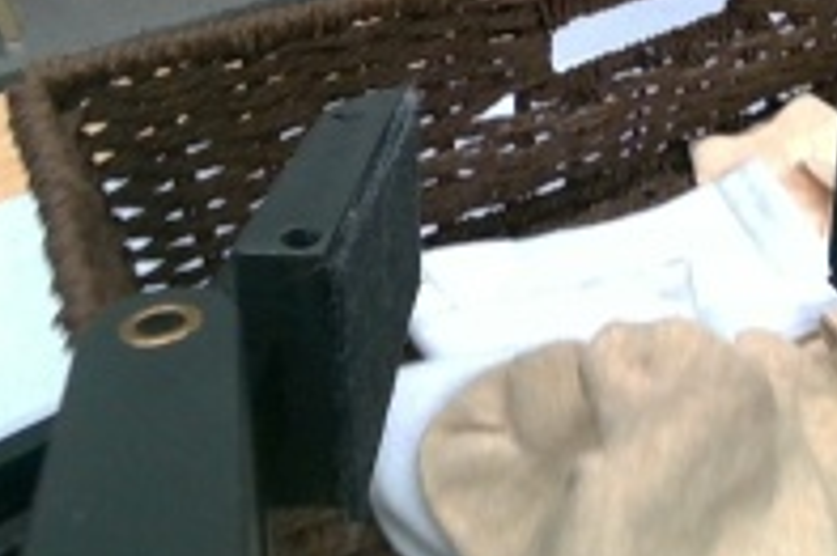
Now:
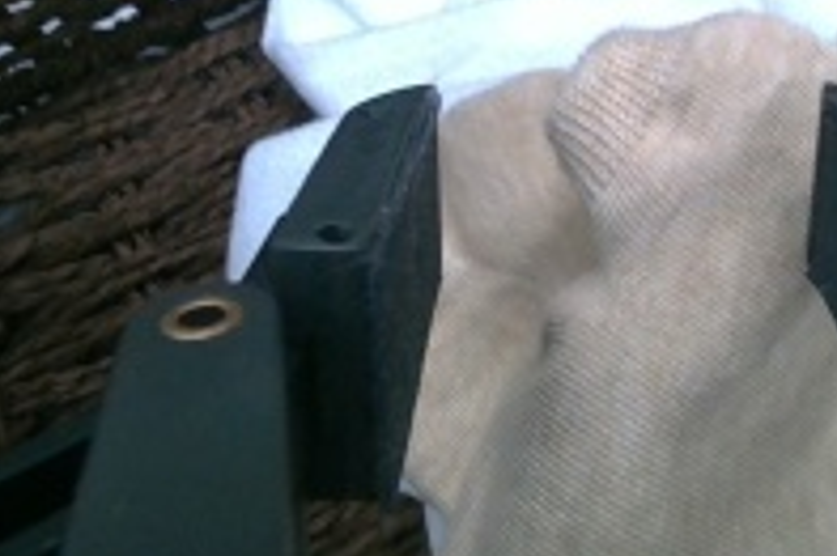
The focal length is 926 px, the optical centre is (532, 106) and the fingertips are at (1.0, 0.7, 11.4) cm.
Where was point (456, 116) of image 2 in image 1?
[520, 364]
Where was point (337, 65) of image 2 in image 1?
[438, 327]
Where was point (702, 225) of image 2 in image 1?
[653, 423]
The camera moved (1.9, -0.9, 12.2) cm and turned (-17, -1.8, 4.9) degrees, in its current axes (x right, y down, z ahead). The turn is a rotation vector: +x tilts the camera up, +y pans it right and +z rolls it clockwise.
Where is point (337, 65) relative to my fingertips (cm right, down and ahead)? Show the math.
Match in image 1: (438, 327)
Lens distortion: small
With the camera's turn undone = (438, 327) rotated by (17, 1.8, -4.9) degrees = (477, 54)
Parallax in x = 477 - 337 = 140 px
Pixels from centre = 477 - 532 = -55 px
Depth = (focal length * move right - pixels from centre * move ahead) / parallax = (926 * 1.9 - (-55) * 12.2) / 140 = (1759.4 - (-671)) / 140 = 2430.4 / 140 = 17.4 cm
Right of the camera = (x - centre x) * depth / focal length = (337 - 532) * 17.4 / 926 = -3.7 cm
Down from the camera = (y - centre y) * depth / focal length = (65 - 106) * 17.4 / 926 = -0.8 cm
From the fingertips = (right, down, depth) - fingertips = (-3.7, -0.8, 17.4) - (1.0, 0.7, 11.4) = (-4.7, -1.5, 6.0) cm
If I closed now, would that point be between the fingertips? no
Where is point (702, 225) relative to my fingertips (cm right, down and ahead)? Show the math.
Match in image 1: (653, 423)
Lens distortion: small
With the camera's turn undone = (653, 423) rotated by (17, 1.8, -4.9) degrees = (690, 126)
Parallax in y = 126 - 225 = -99 px
Pixels from centre = 126 - 106 = 20 px
Depth = (focal length * move down - pixels from centre * move ahead) / parallax = (926 * (-0.9) - 20 * 12.2) / (-99) = (-833.4 - 244) / (-99) = -1077.4 / (-99) = 10.9 cm
Right of the camera = (x - centre x) * depth / focal length = (702 - 532) * 10.9 / 926 = 2.0 cm
Down from the camera = (y - centre y) * depth / focal length = (225 - 106) * 10.9 / 926 = 1.4 cm
From the fingertips = (right, down, depth) - fingertips = (2.0, 1.4, 10.9) - (1.0, 0.7, 11.4) = (1.0, 0.7, -0.5) cm
If I closed now, would that point be between the fingertips? yes
